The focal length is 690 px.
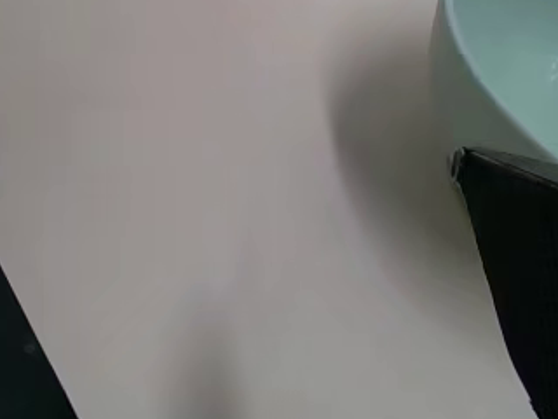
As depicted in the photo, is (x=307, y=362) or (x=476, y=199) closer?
(x=476, y=199)

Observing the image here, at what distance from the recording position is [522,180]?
91mm

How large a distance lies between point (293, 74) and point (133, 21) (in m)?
0.063

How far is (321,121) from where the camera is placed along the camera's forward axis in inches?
9.22

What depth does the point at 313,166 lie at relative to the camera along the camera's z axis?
22.3 cm

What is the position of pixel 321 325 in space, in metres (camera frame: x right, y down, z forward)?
(0.011, 0.031, 0.193)

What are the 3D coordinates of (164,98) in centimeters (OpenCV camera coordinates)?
(-3.9, -3.8, 22.9)

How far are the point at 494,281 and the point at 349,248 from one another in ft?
0.359

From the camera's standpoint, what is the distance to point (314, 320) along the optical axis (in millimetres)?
194

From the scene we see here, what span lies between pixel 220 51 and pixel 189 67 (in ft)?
0.047

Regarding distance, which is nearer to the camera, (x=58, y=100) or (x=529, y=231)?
(x=529, y=231)

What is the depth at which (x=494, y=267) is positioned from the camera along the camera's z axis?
0.325 ft

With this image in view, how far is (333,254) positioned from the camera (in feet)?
0.678

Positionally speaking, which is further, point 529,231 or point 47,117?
point 47,117

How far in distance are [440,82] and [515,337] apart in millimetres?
118

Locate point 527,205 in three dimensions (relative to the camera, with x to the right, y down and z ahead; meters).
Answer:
(0.030, -0.001, 0.089)

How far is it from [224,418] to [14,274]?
0.213 ft

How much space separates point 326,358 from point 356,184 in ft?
0.195

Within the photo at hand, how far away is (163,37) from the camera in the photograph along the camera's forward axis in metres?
0.245

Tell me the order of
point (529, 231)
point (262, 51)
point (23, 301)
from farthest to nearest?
point (262, 51)
point (23, 301)
point (529, 231)

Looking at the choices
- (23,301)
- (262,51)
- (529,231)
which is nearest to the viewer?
(529,231)

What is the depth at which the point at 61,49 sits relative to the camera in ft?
0.761

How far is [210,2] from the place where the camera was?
0.260 m
